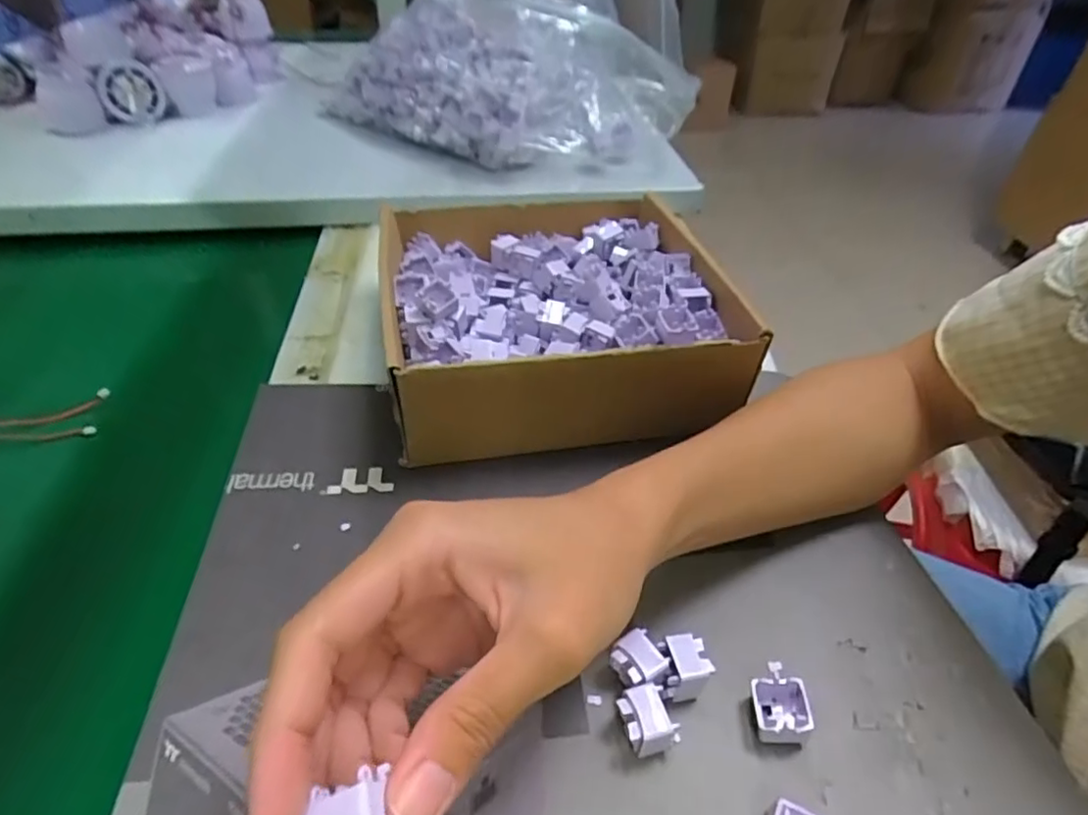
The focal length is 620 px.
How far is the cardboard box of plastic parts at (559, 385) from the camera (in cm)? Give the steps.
Endpoints: (382, 332), (771, 332)
Actual span ≈ 26.1 cm
Apparent span = 771 - 382 = 389 px
Distance = focal length × actual span / apparent span = 620 × 26.1 / 389 = 41.6 cm
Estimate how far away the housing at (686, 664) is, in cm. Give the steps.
Endpoints: (688, 633), (688, 701)
Actual span ≈ 2.8 cm
Apparent span = 701 - 633 = 68 px
Distance = focal length × actual span / apparent span = 620 × 2.8 / 68 = 25.5 cm
